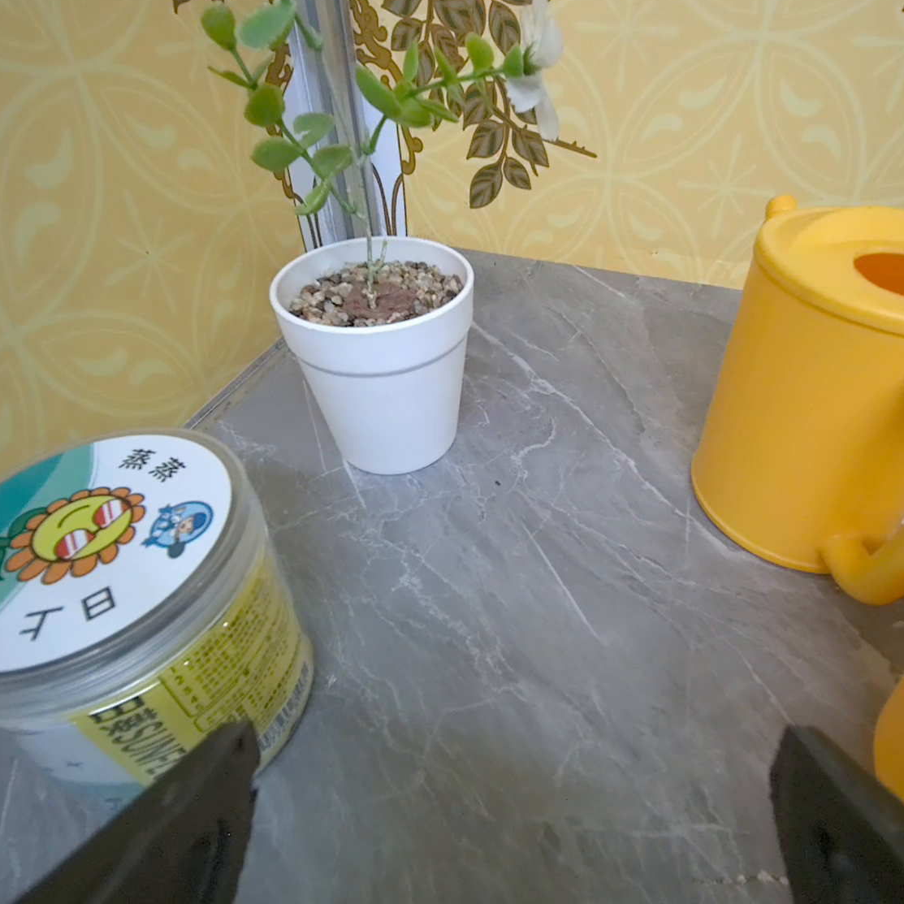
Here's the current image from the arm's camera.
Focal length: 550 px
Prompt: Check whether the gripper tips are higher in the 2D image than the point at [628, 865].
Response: Yes

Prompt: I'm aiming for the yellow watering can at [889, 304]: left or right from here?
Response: right

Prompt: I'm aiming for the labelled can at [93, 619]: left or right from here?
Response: left

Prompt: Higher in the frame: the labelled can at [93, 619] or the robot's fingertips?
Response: The labelled can at [93, 619]

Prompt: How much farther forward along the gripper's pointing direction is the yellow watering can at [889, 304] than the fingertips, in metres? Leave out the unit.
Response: 0.104

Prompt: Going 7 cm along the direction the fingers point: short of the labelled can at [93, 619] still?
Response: No

